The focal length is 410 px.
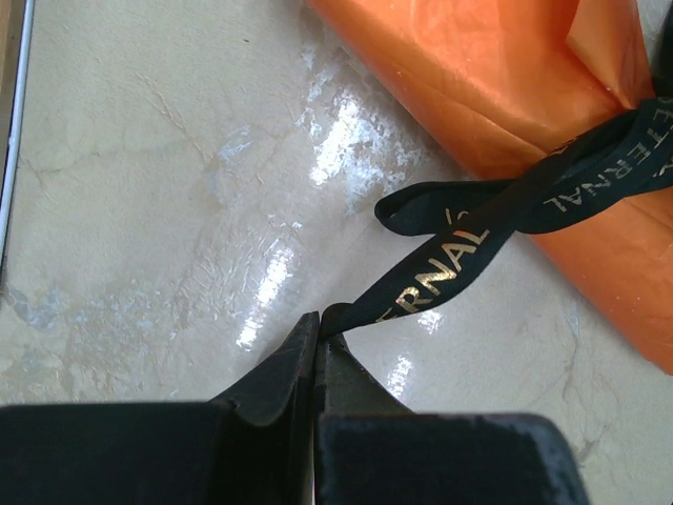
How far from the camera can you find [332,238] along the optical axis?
9.55 inches

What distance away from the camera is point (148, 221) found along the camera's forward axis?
244 mm

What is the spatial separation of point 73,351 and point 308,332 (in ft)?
0.708

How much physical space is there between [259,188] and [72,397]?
0.603 feet

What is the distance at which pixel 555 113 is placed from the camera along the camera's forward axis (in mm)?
167

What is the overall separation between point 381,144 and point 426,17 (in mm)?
82

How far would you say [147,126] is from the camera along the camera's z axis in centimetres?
23.6

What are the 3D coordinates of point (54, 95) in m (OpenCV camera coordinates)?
(-0.167, -0.093, 0.234)

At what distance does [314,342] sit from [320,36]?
0.183 metres

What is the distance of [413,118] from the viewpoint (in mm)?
231

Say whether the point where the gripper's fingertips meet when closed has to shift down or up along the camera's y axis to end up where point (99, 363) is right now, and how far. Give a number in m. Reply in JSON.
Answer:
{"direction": "down", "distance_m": 0.044}

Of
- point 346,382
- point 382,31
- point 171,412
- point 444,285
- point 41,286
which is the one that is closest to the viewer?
point 171,412

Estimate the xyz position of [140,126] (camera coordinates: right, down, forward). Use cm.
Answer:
(-11.8, -7.5, 23.6)

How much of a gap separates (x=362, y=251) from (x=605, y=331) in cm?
15.6

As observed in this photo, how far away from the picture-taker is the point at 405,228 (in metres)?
0.218

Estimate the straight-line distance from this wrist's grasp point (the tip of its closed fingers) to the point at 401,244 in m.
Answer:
0.107

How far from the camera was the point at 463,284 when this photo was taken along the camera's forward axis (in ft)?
0.397

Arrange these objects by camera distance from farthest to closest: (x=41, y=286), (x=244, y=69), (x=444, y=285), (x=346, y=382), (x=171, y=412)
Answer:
(x=41, y=286) > (x=244, y=69) > (x=444, y=285) > (x=346, y=382) > (x=171, y=412)

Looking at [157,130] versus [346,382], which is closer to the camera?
[346,382]

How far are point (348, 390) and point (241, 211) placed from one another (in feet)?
0.589

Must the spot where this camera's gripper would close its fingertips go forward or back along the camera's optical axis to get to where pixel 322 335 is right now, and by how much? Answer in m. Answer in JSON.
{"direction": "back", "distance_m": 0.029}

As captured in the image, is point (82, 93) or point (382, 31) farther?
point (82, 93)

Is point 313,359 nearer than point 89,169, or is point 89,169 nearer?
point 313,359

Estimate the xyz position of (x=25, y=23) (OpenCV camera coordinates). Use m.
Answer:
(-0.177, -0.129, 0.227)

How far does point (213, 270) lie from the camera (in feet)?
0.812

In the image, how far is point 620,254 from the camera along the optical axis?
0.193 m

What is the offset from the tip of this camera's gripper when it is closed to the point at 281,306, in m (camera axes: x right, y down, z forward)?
(-0.030, 0.006, 0.101)
